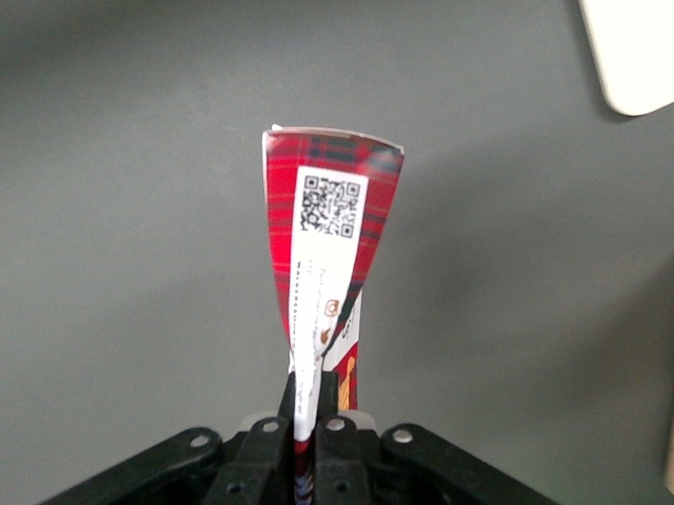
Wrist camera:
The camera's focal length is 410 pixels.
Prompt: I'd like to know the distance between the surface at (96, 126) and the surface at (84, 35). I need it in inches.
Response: 3.4 in

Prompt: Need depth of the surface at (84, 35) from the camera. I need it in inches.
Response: 15.8 in

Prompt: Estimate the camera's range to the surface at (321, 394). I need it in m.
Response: 0.137 m

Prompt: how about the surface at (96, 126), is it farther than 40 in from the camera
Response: no

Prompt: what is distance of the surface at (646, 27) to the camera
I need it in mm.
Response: 409 mm

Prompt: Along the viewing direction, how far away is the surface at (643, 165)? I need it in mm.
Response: 446 mm

